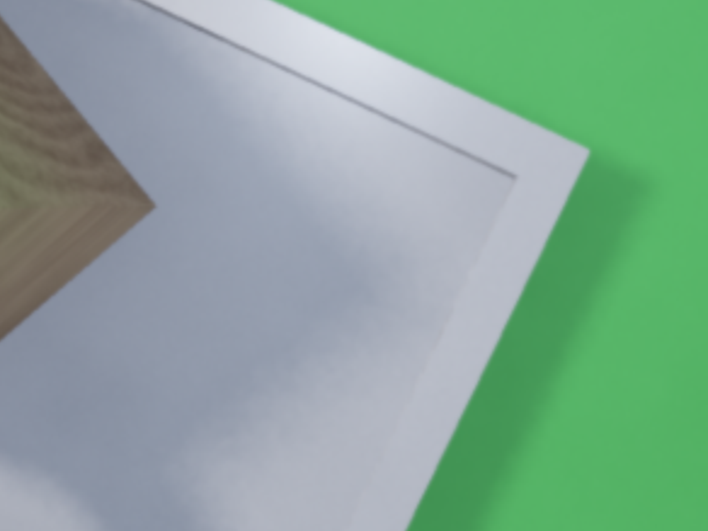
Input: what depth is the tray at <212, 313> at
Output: 11.8 centimetres
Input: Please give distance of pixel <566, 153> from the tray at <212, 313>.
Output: 6.0 centimetres
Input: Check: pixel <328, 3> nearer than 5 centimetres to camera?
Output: no
